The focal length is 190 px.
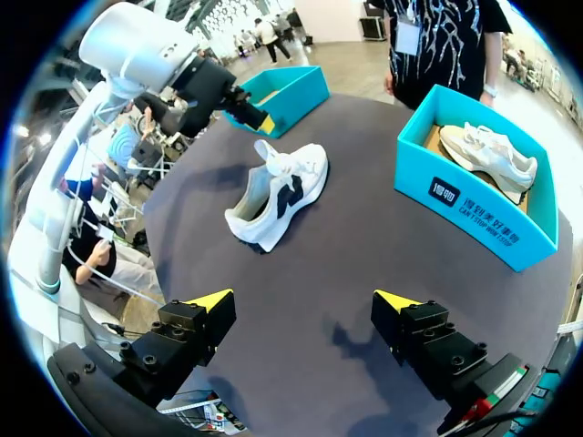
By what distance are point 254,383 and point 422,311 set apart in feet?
1.309

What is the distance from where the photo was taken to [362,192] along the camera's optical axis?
406mm

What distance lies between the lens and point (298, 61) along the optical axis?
318.5 cm

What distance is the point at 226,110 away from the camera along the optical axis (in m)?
0.245

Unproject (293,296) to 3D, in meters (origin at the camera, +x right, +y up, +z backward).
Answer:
(-0.021, -0.141, -0.355)

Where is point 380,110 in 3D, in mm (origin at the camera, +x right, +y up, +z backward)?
(248, 371, -513)

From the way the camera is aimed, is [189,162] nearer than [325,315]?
No

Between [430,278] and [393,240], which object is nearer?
[430,278]

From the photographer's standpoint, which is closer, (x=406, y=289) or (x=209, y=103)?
(x=209, y=103)

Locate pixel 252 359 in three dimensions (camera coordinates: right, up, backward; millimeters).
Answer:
(-107, -281, -315)

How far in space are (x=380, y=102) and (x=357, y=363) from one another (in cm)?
74.2

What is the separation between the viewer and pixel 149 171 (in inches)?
86.43

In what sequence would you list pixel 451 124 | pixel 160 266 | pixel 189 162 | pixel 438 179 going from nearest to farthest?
pixel 438 179
pixel 451 124
pixel 160 266
pixel 189 162

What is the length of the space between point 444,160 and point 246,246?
440mm

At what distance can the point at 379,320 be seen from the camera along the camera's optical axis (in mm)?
100

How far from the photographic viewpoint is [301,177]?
0.402 metres

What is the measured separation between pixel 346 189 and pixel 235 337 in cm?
41.5

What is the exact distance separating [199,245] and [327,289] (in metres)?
0.391

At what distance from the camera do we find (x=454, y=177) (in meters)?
0.230

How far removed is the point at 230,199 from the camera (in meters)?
0.534

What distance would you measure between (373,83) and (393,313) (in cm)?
286.3

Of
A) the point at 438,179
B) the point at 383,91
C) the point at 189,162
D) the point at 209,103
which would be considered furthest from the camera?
the point at 383,91

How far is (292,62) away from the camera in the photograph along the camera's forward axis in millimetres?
3218
